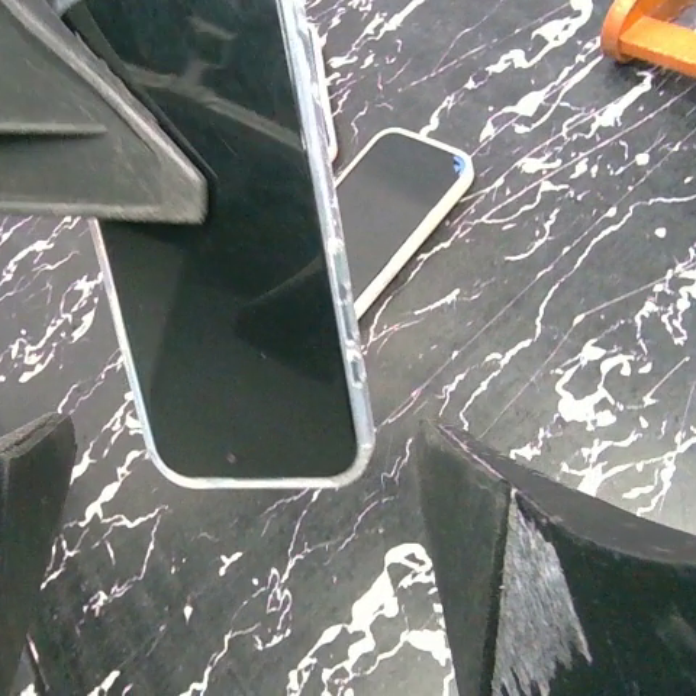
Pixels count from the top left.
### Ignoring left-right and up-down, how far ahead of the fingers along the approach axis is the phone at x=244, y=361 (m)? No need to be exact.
0.03

